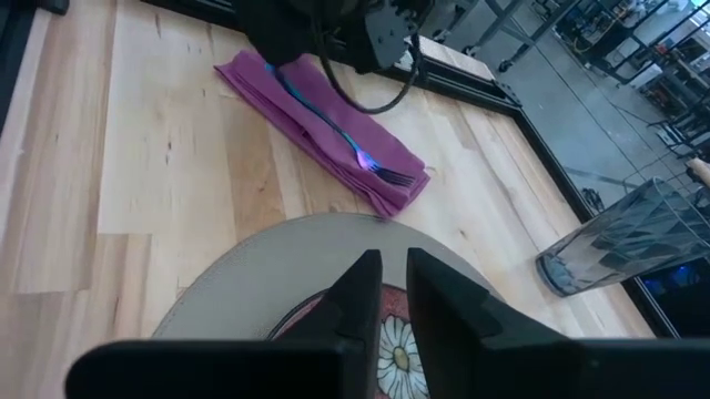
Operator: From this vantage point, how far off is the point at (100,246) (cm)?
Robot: The camera is 21.9 cm from the point at (100,246).
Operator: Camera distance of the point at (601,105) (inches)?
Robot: Roughly 173.4 in.
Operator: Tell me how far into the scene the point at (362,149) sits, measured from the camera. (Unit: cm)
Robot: That's 39.7 cm.
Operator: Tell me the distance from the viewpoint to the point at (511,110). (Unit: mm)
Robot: Looks like 705 mm.
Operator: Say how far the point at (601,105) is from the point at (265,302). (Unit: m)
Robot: Somewhere around 5.332 m.
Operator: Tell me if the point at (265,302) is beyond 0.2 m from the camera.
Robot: Yes
